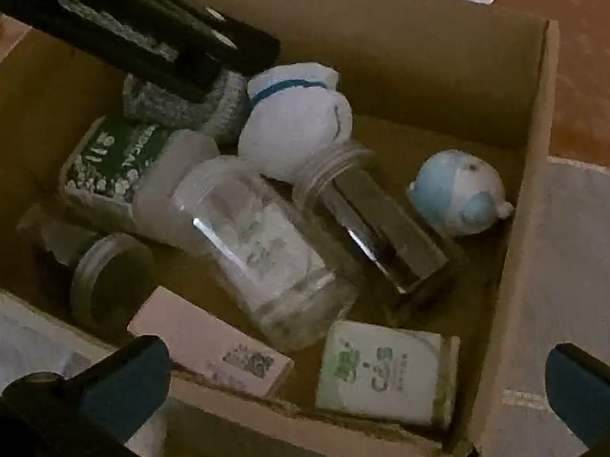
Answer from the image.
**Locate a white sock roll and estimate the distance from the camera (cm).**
column 293, row 131, 32 cm

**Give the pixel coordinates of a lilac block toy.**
not visible

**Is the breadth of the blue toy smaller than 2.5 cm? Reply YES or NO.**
NO

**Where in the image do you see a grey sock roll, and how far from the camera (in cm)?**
column 223, row 107, 34 cm

